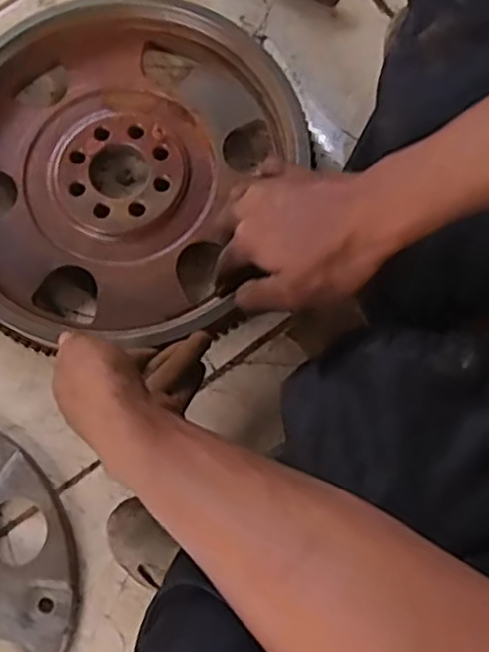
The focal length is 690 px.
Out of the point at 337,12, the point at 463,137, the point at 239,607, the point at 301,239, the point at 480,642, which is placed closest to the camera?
the point at 480,642

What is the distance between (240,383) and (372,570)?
0.28m

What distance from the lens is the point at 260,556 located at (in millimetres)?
314

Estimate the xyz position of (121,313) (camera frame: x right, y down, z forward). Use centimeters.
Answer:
(-10.0, -1.1, 55.4)

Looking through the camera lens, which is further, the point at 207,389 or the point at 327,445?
the point at 207,389

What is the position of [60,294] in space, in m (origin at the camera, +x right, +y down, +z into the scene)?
(-0.155, -0.027, 0.568)

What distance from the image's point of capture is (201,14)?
0.58 metres

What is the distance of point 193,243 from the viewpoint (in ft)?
1.89

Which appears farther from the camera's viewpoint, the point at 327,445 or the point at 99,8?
the point at 99,8

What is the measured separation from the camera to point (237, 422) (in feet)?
1.82

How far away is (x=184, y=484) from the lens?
34.7 centimetres

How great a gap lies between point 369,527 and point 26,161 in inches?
16.89

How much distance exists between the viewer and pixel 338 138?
608 millimetres

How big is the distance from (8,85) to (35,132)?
58mm

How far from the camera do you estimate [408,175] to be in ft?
1.34

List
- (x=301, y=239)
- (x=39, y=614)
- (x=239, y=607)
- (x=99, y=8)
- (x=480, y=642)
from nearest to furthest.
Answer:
(x=480, y=642), (x=239, y=607), (x=301, y=239), (x=39, y=614), (x=99, y=8)

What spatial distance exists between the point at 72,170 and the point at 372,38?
303 millimetres

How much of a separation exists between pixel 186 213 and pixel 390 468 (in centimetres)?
28.5

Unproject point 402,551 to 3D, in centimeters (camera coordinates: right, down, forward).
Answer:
(6.7, 9.6, 30.5)

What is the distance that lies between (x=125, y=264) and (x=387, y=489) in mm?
287

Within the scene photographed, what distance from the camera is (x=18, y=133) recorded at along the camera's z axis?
0.58 metres

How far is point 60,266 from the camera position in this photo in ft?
1.84

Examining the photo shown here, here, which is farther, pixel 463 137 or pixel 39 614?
pixel 39 614
